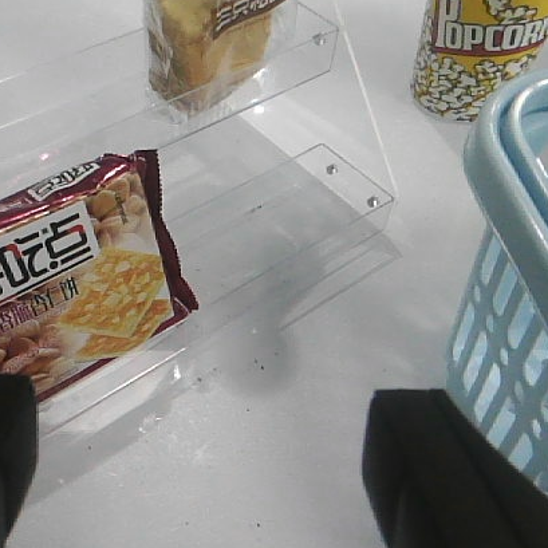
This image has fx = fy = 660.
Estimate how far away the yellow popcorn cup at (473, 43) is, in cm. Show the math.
Real size ≈ 8.9 cm
Endpoints: (422, 33), (535, 56)
Apparent size = √((535 - 422)² + (56 - 33)²) = 115 px
Distance = focal length · real size / apparent size = 660 · 8.9 / 115 = 51.1 cm
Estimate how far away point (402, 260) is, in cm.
47.9
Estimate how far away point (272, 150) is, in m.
0.558
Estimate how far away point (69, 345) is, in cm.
37.3
